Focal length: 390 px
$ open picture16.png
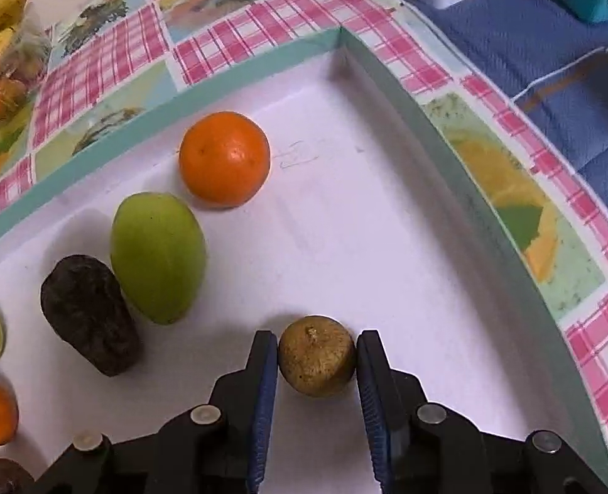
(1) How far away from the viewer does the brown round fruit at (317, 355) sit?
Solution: Judging by eye, the brown round fruit at (317, 355) is 11.0 centimetres from the camera.
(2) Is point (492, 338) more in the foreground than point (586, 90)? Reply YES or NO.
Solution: YES
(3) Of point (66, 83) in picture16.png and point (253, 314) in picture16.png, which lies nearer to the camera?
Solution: Of the two, point (66, 83) in picture16.png and point (253, 314) in picture16.png, the one nearest the camera is point (253, 314) in picture16.png.
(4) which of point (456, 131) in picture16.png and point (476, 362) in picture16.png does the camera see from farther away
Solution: Seen from the camera, of point (456, 131) in picture16.png and point (476, 362) in picture16.png the further one is point (456, 131) in picture16.png.
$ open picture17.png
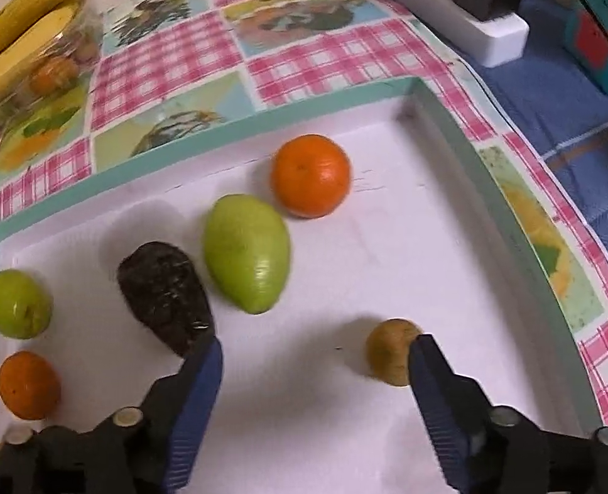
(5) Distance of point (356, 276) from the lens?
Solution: Point (356, 276) sits 17.8 centimetres from the camera.
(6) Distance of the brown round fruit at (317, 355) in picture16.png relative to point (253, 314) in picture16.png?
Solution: The segment joining point (253, 314) in picture16.png and the brown round fruit at (317, 355) in picture16.png has a length of 4.4 centimetres.
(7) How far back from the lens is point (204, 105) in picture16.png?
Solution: The camera is separated from point (204, 105) in picture16.png by 17.4 centimetres.
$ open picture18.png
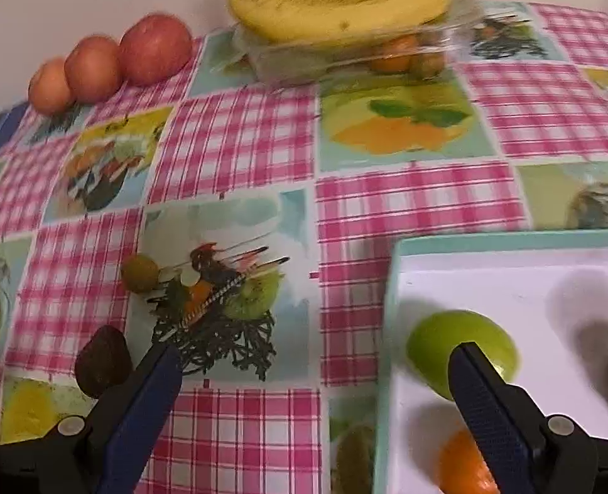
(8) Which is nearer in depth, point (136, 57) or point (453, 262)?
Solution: Of point (136, 57) and point (453, 262), the camera is closer to point (453, 262).
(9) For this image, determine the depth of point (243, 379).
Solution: Along the camera's viewing axis, point (243, 379) is 19.1 centimetres out.
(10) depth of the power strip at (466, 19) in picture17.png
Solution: The range from the camera to the power strip at (466, 19) in picture17.png is 22.1 centimetres.
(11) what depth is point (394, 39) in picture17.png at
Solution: The distance from the camera to point (394, 39) in picture17.png is 24.0 centimetres.
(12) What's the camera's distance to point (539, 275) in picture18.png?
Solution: Relative to the camera, point (539, 275) in picture18.png sits at a depth of 18.1 centimetres.
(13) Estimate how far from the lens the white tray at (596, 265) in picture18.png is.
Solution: The distance between the lens and the white tray at (596, 265) in picture18.png is 17.3 centimetres.
